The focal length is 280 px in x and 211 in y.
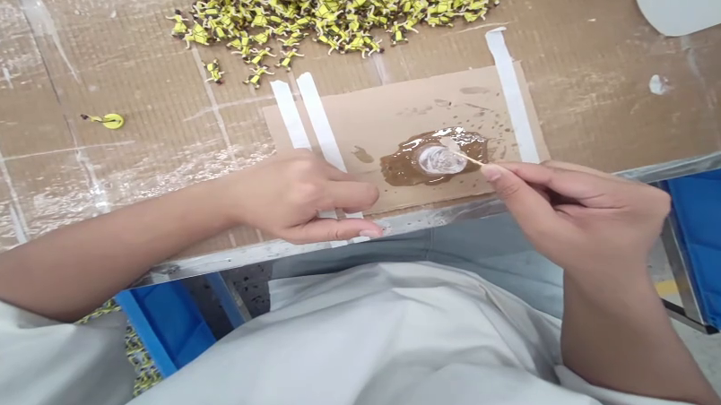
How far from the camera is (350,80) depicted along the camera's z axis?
233 millimetres

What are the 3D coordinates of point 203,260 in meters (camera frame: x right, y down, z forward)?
(-0.149, 0.071, 0.277)

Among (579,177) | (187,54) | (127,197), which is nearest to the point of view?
(579,177)

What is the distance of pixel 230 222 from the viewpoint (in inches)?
8.66

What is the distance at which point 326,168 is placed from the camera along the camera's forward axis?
20.3 cm

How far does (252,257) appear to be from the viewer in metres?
0.279

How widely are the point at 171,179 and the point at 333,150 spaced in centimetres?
15.6

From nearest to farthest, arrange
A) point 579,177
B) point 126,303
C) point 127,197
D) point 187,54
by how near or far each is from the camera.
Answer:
point 579,177 → point 187,54 → point 127,197 → point 126,303

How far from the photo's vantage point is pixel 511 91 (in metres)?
0.246

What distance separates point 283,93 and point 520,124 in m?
0.222

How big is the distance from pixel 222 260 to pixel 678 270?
0.822m

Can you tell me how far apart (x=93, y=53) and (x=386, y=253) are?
439 millimetres

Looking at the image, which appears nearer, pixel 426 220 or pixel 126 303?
pixel 426 220

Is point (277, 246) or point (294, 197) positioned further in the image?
point (277, 246)

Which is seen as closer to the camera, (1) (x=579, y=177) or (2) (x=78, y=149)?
(1) (x=579, y=177)

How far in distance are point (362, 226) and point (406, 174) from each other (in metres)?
0.092

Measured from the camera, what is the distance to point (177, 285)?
52.5cm

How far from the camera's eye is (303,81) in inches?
9.04

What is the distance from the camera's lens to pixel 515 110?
0.825 ft

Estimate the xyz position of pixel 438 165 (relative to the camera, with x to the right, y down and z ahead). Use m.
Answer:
(0.063, -0.040, 0.229)

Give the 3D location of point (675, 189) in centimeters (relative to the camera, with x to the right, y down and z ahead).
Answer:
(56.7, -3.6, 55.6)

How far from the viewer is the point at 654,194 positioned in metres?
0.171

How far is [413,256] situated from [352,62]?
0.335 meters
